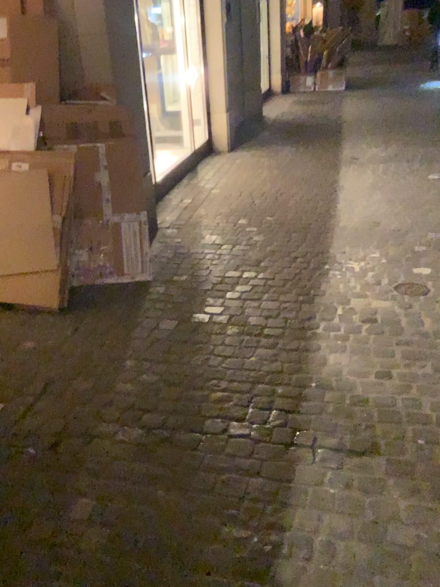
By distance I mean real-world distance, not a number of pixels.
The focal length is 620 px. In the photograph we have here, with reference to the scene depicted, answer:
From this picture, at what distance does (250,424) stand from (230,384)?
31 centimetres

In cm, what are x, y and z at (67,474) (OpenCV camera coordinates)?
(-51, 61, 207)

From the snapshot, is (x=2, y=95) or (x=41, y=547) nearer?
(x=41, y=547)

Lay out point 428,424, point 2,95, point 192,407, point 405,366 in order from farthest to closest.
point 2,95 > point 405,366 > point 192,407 > point 428,424

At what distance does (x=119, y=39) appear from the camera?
3.74 m

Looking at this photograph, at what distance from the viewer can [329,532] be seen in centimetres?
179

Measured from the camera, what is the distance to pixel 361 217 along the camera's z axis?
4.69 metres

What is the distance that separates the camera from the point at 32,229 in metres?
3.29

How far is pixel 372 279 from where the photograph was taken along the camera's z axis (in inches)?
141

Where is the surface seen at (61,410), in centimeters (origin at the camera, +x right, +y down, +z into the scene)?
(-63, 46, 244)

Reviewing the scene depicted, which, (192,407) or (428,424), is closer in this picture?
(428,424)

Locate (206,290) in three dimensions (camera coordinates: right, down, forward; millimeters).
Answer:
(-74, -15, 3515)

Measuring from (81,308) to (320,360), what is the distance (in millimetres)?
1367

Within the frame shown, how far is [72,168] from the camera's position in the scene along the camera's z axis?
3482 mm

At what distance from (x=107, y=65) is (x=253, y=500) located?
2807mm

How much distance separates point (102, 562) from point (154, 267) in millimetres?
2364

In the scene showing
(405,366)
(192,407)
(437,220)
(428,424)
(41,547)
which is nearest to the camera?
(41,547)

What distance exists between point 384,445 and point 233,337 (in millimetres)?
1014

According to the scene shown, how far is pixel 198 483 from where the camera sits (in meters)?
2.01

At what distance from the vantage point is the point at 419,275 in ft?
11.8

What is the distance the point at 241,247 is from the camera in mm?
4178

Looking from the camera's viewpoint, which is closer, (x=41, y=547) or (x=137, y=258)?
(x=41, y=547)

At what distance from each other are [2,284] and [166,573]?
2.10 m
